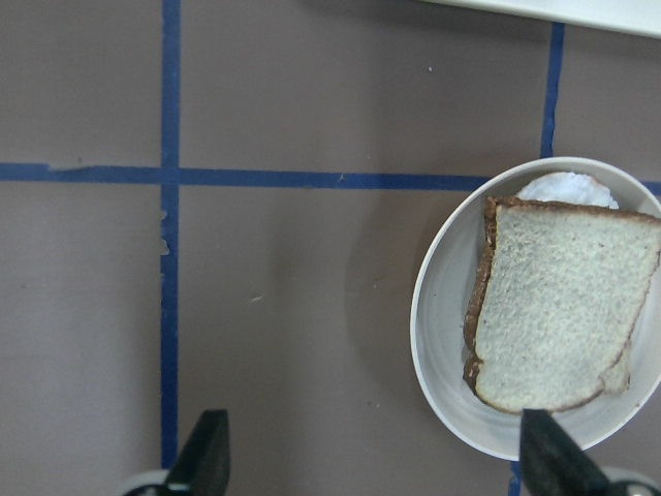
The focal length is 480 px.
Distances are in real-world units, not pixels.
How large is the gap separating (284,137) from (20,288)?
173 millimetres

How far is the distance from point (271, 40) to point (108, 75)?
0.092m

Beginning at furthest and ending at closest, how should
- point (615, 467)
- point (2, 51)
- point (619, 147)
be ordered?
point (615, 467)
point (619, 147)
point (2, 51)

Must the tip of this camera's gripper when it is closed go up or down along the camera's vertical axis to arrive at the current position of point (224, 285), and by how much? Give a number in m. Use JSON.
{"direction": "up", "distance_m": 0.036}

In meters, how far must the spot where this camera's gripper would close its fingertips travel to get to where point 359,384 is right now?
0.160

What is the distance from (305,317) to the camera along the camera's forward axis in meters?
0.304

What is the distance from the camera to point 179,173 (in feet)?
0.909

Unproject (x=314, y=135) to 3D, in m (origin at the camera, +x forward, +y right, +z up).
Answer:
(0.289, -0.011, 0.069)

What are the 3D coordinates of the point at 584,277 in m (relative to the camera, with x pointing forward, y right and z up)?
(0.288, 0.151, -0.017)

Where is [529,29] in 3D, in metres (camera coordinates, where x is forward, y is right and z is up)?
(0.306, 0.125, 0.141)

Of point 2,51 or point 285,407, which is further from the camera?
point 285,407

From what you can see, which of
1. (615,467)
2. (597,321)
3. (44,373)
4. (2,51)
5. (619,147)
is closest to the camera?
(2,51)

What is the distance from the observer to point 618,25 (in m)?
0.312

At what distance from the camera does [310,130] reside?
28.8 centimetres

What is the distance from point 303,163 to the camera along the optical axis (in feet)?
0.951

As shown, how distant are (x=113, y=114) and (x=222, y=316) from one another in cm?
13.1

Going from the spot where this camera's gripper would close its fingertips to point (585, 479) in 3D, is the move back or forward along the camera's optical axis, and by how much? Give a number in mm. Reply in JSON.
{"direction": "back", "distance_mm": 50}

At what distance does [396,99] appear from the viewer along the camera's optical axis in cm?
29.5

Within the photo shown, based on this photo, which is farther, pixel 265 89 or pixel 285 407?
pixel 285 407

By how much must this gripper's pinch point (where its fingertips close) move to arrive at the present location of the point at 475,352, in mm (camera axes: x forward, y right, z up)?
(133, 75, -6)

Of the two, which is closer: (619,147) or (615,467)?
(619,147)

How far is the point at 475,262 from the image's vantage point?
1.039 ft

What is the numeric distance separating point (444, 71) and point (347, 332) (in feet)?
0.576

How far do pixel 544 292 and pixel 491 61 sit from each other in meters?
0.149

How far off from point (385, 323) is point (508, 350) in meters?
0.078

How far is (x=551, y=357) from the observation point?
0.997 feet

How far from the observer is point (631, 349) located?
0.341 metres
